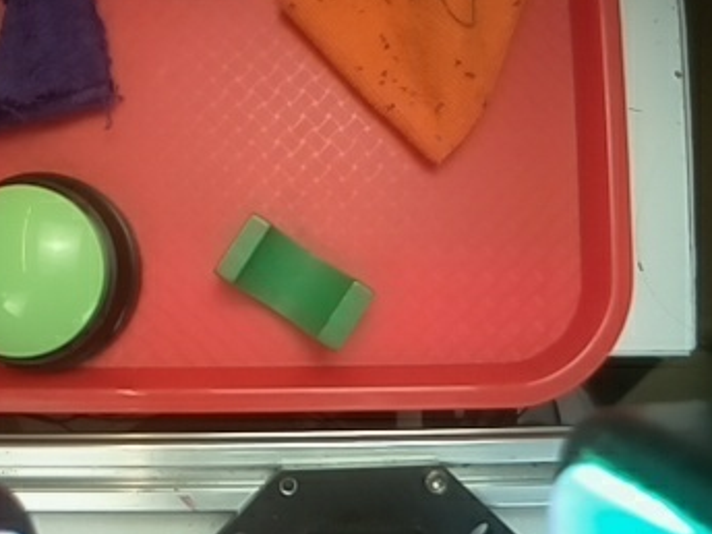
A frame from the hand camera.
Ranking the surface at (79, 373) and the surface at (700, 158) by depth, the farther comes out as the surface at (700, 158).
The surface at (56, 121) sits 29.2 cm from the camera.
The depth of the surface at (197, 404) is 28.7 cm.
From the look of it, the surface at (162, 160) is 29.9 cm from the camera.
From the viewpoint of this photo, the surface at (141, 508) is 27.9 cm away.
The surface at (423, 90) sits 29.4 cm from the camera.
